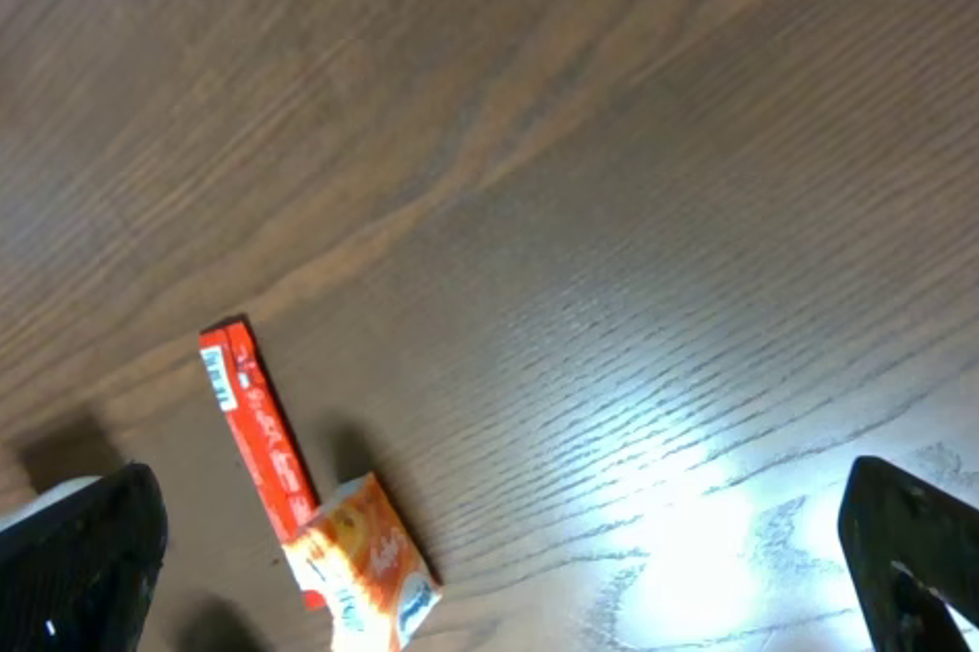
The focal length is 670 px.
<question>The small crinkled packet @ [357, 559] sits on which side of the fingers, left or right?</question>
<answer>left</answer>
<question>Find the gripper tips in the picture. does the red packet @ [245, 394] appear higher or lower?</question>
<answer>higher</answer>
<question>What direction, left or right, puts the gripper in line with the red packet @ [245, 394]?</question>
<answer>left</answer>
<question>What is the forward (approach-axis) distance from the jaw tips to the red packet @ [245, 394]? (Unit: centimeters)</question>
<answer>21.0</answer>
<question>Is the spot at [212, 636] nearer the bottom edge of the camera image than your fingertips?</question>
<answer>yes</answer>
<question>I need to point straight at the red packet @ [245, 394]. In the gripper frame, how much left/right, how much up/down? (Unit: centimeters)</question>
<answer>left: 12.5; down: 12.3</answer>
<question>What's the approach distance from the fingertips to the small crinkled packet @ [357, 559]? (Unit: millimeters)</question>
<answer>145</answer>
